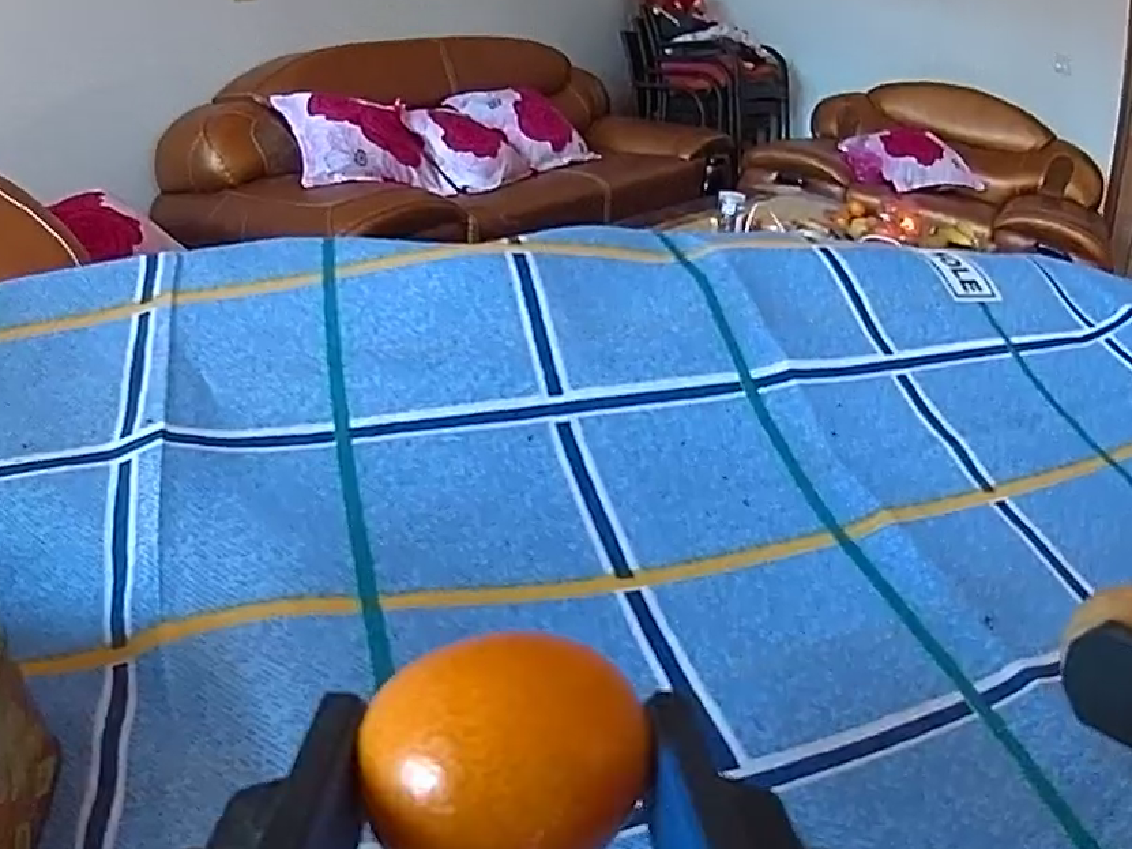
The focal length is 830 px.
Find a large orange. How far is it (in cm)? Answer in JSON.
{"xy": [508, 744], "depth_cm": 9.6}
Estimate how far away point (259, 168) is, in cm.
217.9
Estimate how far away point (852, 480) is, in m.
0.283
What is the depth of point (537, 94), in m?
2.879
